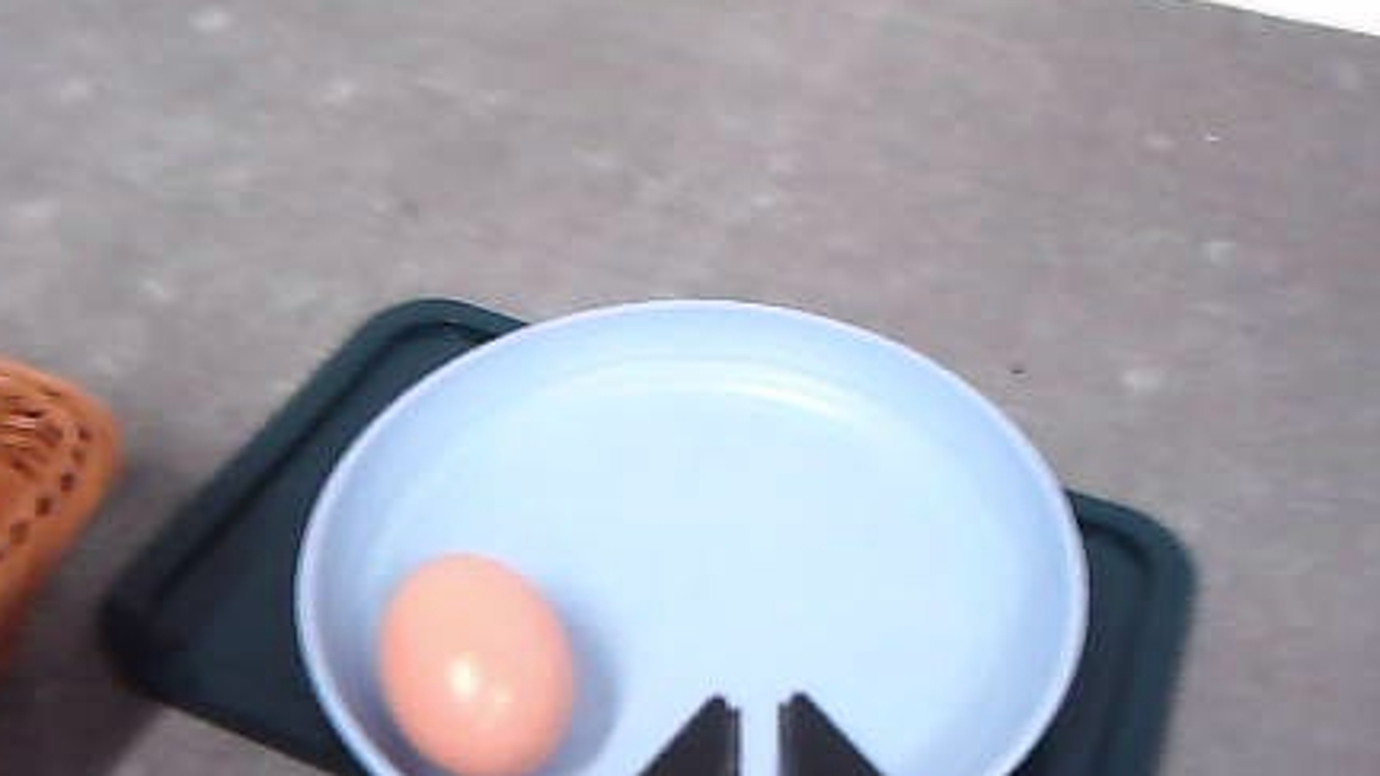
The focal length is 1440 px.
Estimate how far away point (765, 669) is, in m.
0.374
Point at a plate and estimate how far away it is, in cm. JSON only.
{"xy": [758, 506], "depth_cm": 41.3}
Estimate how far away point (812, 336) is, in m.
0.439
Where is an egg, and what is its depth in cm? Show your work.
Pixel: (474, 649)
Edge pixels: (381, 670), (573, 670)
Size in pixels = 573 - 381 = 192 px
Physical size ≈ 4.4 cm
Depth = focal length · physical size / size in pixels = 1440 · 4.4 / 192 = 33.0 cm
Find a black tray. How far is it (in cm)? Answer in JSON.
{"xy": [196, 617], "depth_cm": 38.3}
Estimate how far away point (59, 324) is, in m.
0.473
